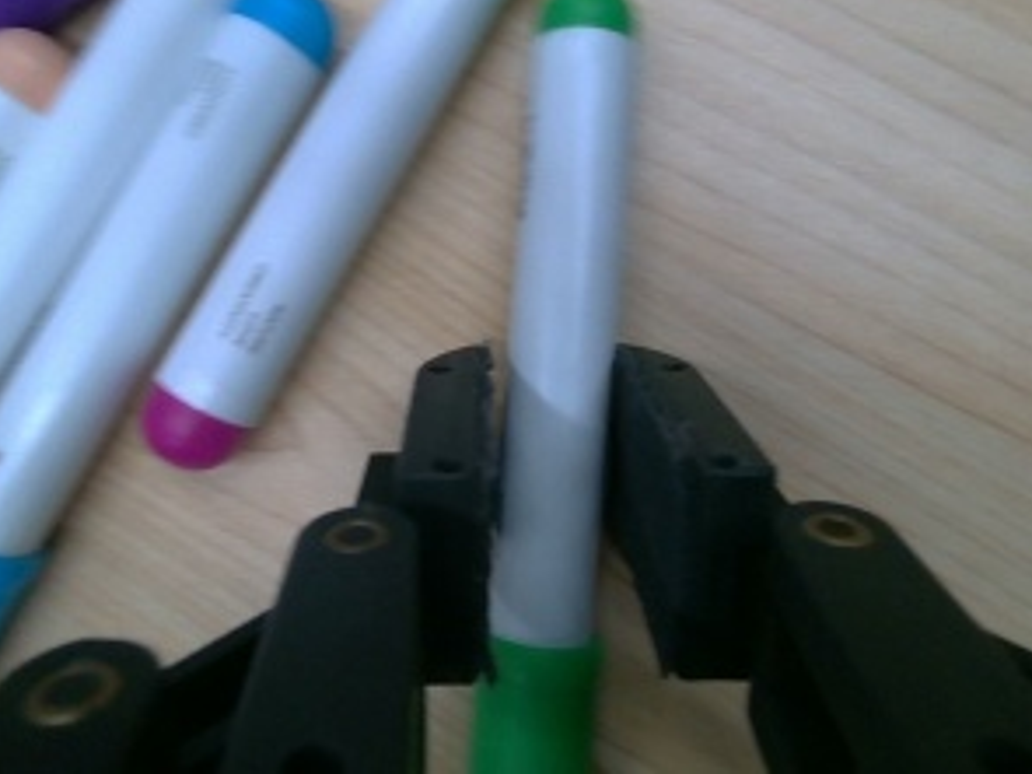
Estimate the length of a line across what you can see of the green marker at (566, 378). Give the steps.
Actual size ≈ 1.1 cm
Opposite edges: (512, 374), (606, 382)
Size in the image = √((606 - 512)² + (382 - 374)²) = 94 px
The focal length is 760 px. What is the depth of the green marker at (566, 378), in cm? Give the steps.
Depth = focal length × actual size / size in the image = 760 × 1.1 / 94 = 8.9 cm
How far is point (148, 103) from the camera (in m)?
0.105
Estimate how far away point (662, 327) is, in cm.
11.2
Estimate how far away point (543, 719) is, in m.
0.084
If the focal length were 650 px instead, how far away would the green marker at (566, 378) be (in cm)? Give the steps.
Depth = focal length × actual size / size in the image = 650 × 1.1 / 94 = 7.6 cm
